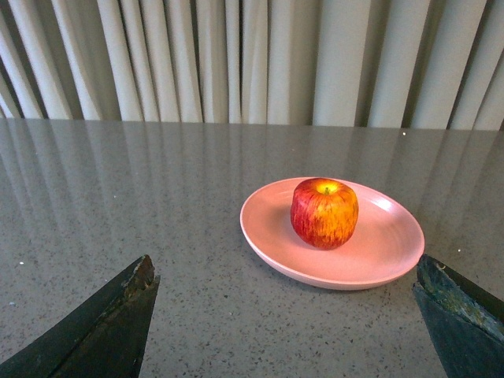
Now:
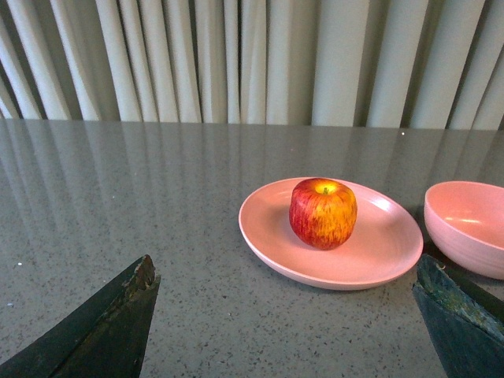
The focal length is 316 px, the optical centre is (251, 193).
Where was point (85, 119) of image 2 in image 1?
[86, 118]
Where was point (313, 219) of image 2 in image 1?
[315, 219]
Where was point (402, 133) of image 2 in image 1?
[403, 133]
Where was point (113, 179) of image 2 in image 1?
[114, 178]
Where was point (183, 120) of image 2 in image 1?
[184, 120]
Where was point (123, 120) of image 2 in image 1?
[124, 119]
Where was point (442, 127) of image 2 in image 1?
[444, 128]
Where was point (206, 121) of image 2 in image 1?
[207, 121]
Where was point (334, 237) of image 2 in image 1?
[335, 237]
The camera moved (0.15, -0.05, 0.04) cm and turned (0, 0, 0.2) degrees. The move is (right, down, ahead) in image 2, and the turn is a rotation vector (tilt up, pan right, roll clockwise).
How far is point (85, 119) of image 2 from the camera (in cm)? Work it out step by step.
Same point in image 1: (86, 118)
Lens distortion: small
Corrected for the turn = (86, 118) rotated by (0, 0, -0.2) degrees = (86, 119)
Shift in x = 86 - 85 = 1 px, too small to triangulate
Depth by eye ≈ 73.7 cm
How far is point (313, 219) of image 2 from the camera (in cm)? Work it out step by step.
Same point in image 1: (315, 219)
Lens distortion: small
Corrected for the turn = (315, 219) rotated by (0, 0, -0.2) degrees = (315, 219)
Shift in x = 315 - 313 = 2 px, too small to triangulate
Depth by eye ≈ 29.9 cm
